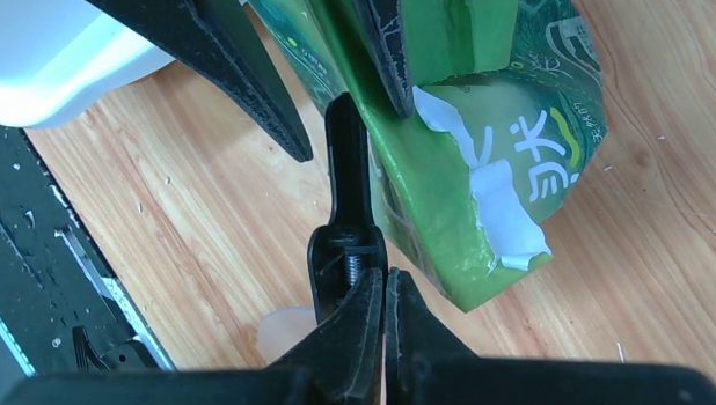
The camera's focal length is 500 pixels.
Pixel x=20, y=315 is at a depth of 428 millimeters.
Judging by eye, pixel x=651, y=346 is 303 millimeters from the camera.
In camera coordinates, pixel x=505, y=38 has a depth of 182 millimeters.
The nearer to the camera, of pixel x=604, y=81 and pixel x=87, y=221, is pixel x=604, y=81.
Looking at pixel x=565, y=206 and pixel x=406, y=310, the one further back is pixel x=565, y=206.
Going straight from pixel x=604, y=81 to pixel x=20, y=315 covers 484 millimeters.
